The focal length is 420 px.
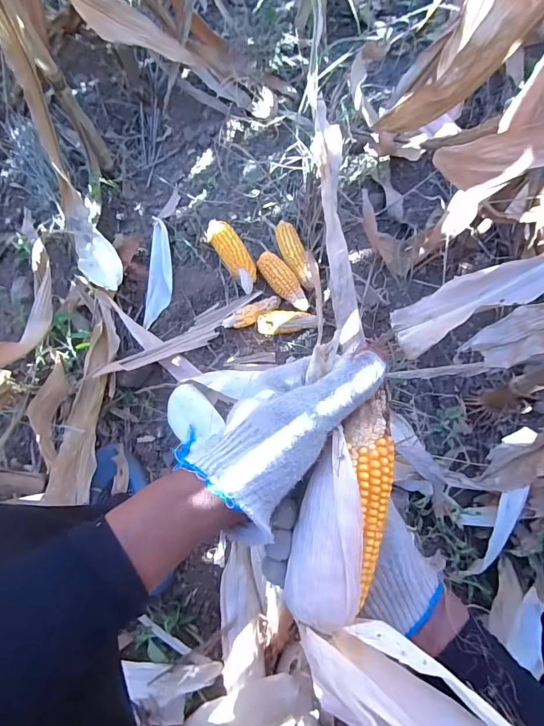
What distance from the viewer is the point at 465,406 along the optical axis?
748 millimetres

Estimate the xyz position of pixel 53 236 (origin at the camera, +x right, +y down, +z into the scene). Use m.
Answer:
(-0.467, -0.270, 0.897)

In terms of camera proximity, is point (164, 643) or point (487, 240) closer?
point (164, 643)

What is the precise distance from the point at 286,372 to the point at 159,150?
3.056ft

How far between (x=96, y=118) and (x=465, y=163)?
3.254 ft

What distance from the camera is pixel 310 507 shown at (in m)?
0.27

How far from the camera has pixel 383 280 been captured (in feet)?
2.64

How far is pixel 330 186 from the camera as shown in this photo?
0.69m

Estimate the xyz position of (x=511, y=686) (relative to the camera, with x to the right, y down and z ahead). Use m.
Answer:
(0.143, 0.193, 0.252)

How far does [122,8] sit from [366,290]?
0.55 meters

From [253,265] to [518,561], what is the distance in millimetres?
654

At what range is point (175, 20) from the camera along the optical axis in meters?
0.82

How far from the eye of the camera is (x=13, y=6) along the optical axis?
615mm

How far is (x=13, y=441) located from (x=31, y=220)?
47.9 cm

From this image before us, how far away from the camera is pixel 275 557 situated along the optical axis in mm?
282

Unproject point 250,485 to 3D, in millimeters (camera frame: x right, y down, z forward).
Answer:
(-13, 71, 243)

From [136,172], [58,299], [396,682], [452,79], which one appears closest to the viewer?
[396,682]

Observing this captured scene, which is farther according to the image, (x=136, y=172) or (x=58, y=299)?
(x=136, y=172)

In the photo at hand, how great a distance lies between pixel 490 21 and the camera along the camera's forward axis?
0.41 m

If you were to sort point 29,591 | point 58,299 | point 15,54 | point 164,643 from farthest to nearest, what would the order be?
1. point 58,299
2. point 15,54
3. point 164,643
4. point 29,591

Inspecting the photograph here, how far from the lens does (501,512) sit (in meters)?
0.64

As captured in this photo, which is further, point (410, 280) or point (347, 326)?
point (410, 280)

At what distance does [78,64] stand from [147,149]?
1.303 feet
